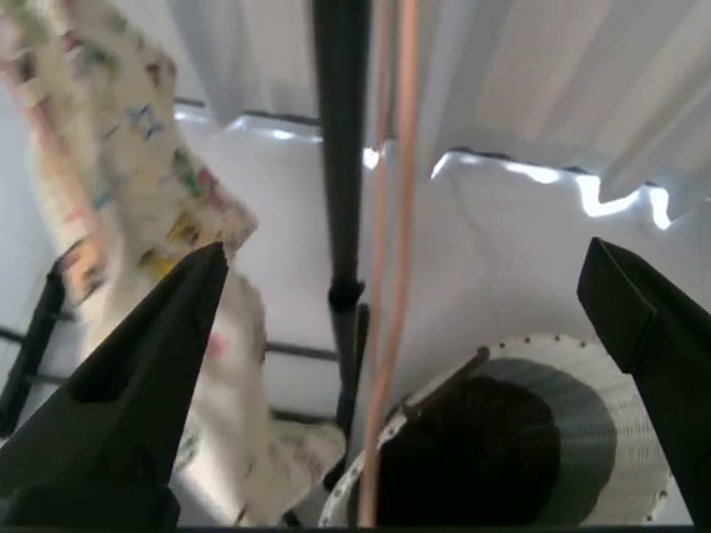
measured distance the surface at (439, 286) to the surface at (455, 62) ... 498 mm
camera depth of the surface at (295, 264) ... 1164 mm
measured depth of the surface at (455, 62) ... 894 mm
